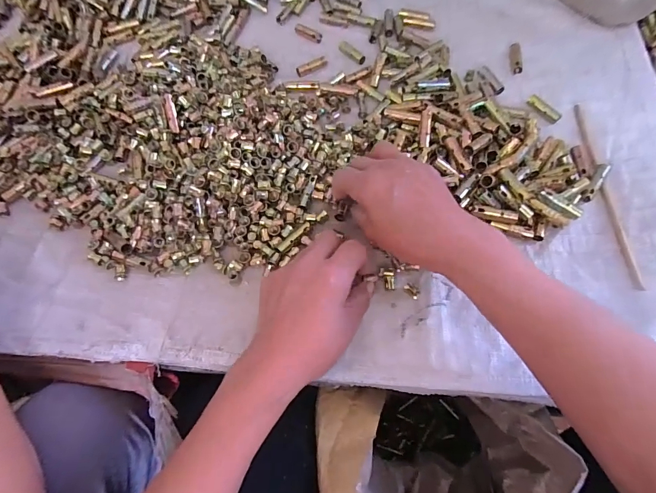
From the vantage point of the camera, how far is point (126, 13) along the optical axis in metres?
0.517

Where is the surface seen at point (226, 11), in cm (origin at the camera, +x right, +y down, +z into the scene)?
(-13.9, -32.1, 50.8)

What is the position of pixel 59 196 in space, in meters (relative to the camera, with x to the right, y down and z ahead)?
(-0.287, -0.053, 0.396)

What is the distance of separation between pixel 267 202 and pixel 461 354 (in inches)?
9.13

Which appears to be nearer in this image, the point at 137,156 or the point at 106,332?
the point at 106,332

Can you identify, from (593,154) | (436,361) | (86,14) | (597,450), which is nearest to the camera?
(597,450)

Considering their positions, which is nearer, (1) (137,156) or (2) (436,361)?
(2) (436,361)

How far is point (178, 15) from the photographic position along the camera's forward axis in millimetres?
518

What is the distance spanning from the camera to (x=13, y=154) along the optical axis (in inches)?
16.69

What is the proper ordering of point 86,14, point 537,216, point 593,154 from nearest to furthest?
point 537,216
point 593,154
point 86,14

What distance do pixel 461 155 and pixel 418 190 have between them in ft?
0.384

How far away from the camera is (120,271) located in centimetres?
35.8

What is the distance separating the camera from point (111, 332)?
1.105 ft

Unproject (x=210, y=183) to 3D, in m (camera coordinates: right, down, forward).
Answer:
(-0.117, -0.063, 0.372)

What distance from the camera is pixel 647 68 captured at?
0.437 meters

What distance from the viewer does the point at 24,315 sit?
351 mm

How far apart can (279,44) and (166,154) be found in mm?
228

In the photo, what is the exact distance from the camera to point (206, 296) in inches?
13.86

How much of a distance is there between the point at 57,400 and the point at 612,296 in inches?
19.61

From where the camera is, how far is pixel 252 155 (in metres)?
0.383

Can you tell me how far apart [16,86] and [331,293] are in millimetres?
496

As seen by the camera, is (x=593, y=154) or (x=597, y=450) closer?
(x=597, y=450)

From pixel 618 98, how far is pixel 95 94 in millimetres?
597
